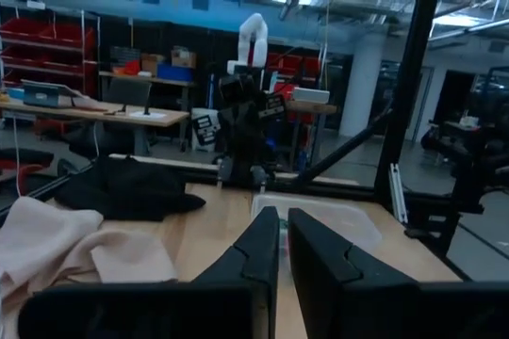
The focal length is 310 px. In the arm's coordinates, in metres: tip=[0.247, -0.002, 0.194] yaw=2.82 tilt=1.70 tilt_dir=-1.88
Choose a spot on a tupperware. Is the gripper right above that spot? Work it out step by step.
Tupperware: pixel (330, 216)
Going straight down, the gripper lands: below the picture
Gap right in the picture ≈ 0.131 m
Gap up in the picture ≈ 0.372 m
Picture right, in the arm's axes = (cos(yaw), sin(yaw)) = (cos(2.82), sin(2.82)) = (-0.949, 0.316)
Picture up, in the arm's axes = (-sin(yaw), cos(yaw)) = (-0.316, -0.949)
Move = gap right × picture right + gap up × picture up = 0.131 × (-0.949, 0.316) + 0.372 × (-0.316, -0.949) = (-0.242, -0.312) m
New position = tip + move = (0.247, -0.002) + (-0.242, -0.312) = (0.005, -0.314) m
Distance to move = √((-0.242)² + (-0.312)²) = 0.395 m
Lined up (within 0.02 m)? 0.395 ≥ 0.02, so no
